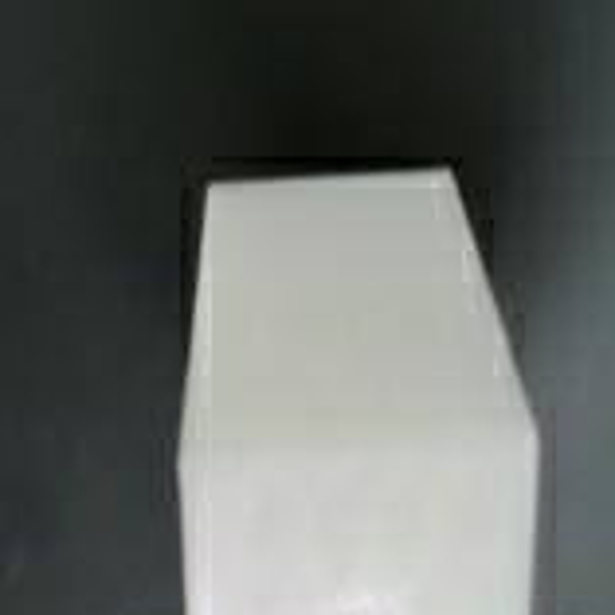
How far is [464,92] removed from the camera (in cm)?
10.4

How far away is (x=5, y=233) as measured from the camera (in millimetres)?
104

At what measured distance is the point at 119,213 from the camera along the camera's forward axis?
105mm

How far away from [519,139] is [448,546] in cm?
5.7

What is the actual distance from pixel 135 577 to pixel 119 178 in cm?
4.3

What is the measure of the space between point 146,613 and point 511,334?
0.074 metres

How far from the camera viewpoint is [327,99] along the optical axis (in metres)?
0.103

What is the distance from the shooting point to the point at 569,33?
103 mm

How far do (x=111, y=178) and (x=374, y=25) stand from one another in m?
0.046

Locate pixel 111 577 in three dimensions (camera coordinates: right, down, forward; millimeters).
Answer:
(-37, 29, 116)

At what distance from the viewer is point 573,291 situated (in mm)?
111

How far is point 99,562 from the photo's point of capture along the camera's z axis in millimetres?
115

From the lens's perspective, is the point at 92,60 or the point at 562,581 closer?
the point at 92,60

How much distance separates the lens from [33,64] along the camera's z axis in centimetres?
10.0

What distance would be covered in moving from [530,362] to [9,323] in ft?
0.302

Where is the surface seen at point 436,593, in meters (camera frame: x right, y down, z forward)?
(0.013, 0.017, 0.063)

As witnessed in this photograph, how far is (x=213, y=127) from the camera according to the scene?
0.338 feet

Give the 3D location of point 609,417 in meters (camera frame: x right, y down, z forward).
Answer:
(0.056, 0.012, 0.116)

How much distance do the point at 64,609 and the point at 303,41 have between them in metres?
0.074
